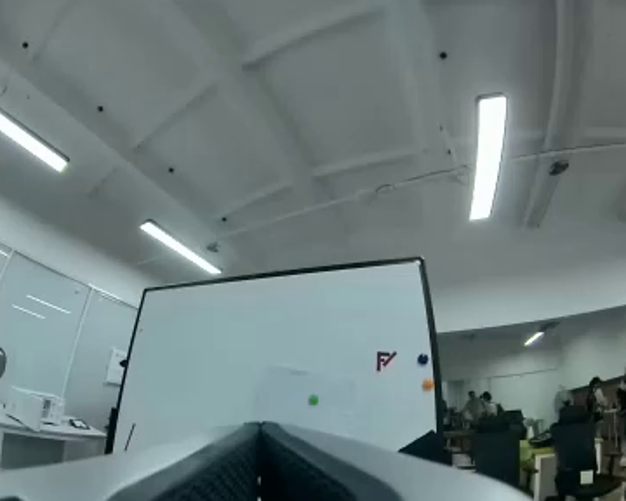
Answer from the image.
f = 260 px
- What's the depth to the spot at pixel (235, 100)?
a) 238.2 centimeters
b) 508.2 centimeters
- a
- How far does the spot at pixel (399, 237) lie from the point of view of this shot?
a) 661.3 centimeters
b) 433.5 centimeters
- b
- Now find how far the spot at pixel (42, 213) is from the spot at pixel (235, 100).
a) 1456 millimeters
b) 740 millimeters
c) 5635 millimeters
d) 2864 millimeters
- d
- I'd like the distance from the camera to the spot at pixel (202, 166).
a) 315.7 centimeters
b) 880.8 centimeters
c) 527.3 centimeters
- a
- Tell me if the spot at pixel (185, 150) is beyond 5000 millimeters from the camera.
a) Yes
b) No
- b
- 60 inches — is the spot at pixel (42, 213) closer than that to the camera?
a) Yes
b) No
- b
